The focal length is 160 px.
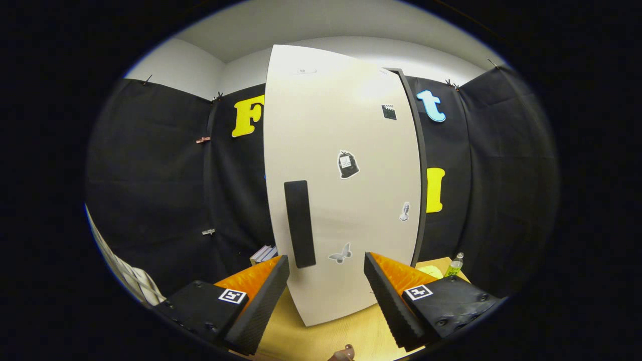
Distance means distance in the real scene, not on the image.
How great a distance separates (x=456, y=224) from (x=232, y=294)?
1.182 meters

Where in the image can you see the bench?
(326, 336)

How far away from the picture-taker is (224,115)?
2.773 feet

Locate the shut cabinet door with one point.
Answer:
(346, 190)

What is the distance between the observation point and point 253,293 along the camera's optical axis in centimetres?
7.2

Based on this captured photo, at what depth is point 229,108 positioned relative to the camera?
2.759 ft

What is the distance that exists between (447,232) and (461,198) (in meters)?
0.266

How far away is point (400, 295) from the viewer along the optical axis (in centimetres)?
6.7

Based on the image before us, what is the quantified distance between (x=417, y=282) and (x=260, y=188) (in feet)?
2.904

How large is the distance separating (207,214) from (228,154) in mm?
453

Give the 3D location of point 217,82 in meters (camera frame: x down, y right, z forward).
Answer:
(-1.000, -0.907, 0.860)

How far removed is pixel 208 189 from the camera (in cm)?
83.8

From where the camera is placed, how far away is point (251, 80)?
0.836 m

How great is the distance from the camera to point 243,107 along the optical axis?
32.68 inches

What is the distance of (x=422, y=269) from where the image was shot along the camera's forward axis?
19.54 inches

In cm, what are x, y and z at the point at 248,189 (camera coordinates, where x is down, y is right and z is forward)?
(1.7, -43.5, 85.6)
